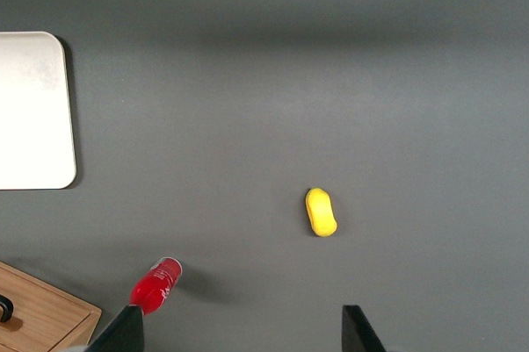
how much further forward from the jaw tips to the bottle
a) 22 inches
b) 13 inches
b
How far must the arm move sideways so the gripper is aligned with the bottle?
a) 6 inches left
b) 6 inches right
a
